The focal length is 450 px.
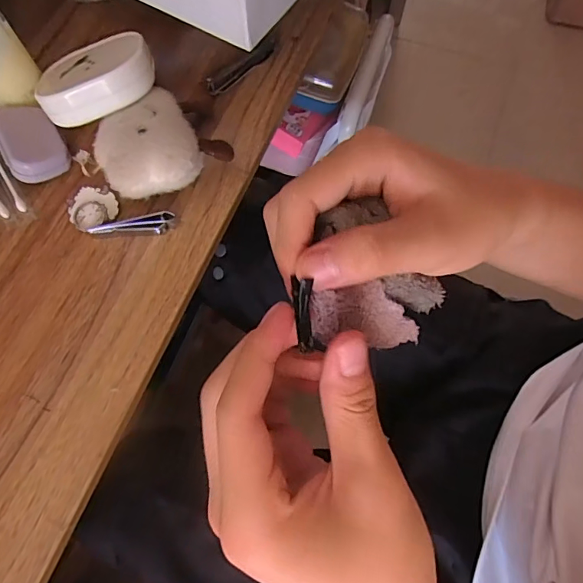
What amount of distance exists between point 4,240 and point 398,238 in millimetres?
266

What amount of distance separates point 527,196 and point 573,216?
0.142 feet

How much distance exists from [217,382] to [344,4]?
1.460 feet

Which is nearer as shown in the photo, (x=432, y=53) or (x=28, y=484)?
(x=28, y=484)

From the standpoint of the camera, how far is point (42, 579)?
0.24 m

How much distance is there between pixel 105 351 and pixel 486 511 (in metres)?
0.33

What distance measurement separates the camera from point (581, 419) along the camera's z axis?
34.3cm

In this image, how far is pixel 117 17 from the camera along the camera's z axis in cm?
35.6

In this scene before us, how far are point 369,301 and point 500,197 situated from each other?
84mm

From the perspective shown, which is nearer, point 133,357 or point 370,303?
point 370,303

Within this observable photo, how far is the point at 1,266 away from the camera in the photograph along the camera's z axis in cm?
29.5

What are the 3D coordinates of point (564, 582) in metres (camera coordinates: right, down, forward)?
(0.181, 0.192, 0.322)

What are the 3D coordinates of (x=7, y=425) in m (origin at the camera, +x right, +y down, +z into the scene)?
(-0.165, 0.077, 0.265)

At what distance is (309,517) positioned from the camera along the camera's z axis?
0.16 metres

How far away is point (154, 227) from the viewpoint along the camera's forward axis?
11.50 inches

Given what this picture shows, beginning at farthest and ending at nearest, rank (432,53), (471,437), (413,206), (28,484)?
(432,53), (471,437), (28,484), (413,206)

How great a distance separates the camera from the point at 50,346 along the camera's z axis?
0.28 meters

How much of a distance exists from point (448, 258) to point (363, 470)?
91mm

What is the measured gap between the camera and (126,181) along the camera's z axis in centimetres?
27.6

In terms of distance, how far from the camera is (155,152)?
0.27 meters

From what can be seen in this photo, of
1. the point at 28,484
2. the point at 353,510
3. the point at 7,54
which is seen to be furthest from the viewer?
the point at 7,54

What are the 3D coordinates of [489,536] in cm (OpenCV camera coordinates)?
(15.6, 19.2, 37.8)

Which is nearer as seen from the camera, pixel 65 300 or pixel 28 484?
pixel 28 484
